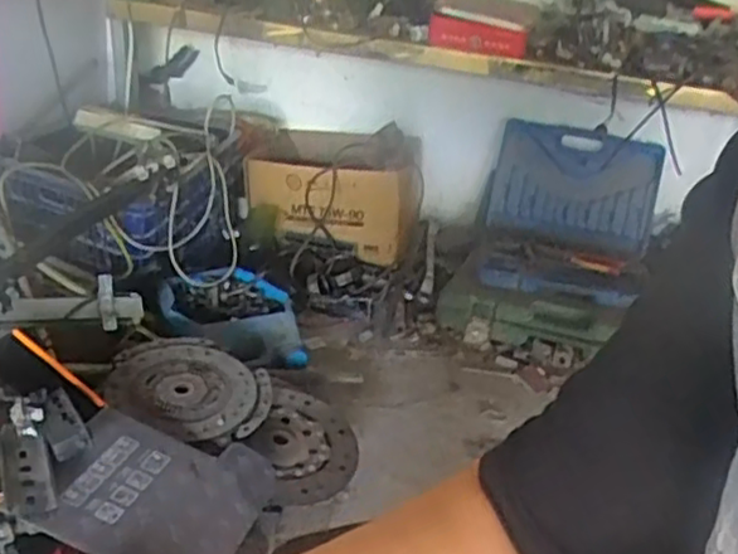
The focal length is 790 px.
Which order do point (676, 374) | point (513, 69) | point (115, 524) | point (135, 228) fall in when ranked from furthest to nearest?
point (513, 69), point (135, 228), point (115, 524), point (676, 374)

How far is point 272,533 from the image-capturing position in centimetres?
102.2

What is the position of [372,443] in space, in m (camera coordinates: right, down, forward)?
(0.005, 0.269, 1.270)

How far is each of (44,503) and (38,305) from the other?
0.435m

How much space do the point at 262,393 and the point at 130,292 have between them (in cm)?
33.9

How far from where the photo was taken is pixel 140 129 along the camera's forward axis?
1593 mm

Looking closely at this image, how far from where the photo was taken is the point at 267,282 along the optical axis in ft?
5.007

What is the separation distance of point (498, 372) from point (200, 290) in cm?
58.6

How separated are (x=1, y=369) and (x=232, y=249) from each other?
82.6cm

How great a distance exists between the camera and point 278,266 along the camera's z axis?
5.407 feet

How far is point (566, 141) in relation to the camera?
1.823 metres

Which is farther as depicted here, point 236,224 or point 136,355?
point 236,224

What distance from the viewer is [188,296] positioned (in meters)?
1.406

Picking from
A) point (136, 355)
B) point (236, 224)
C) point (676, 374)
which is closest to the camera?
point (676, 374)

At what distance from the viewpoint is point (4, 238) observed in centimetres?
130.8

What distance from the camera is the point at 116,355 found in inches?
45.74

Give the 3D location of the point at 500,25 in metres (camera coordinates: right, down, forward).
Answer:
(0.266, -0.508, 1.592)

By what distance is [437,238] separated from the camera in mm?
1879

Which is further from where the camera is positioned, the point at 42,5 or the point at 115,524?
the point at 42,5

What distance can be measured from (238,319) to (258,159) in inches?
21.24

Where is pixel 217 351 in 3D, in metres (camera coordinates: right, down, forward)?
(-0.245, 0.121, 1.271)

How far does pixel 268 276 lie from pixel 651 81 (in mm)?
841

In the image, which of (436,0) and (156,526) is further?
(436,0)
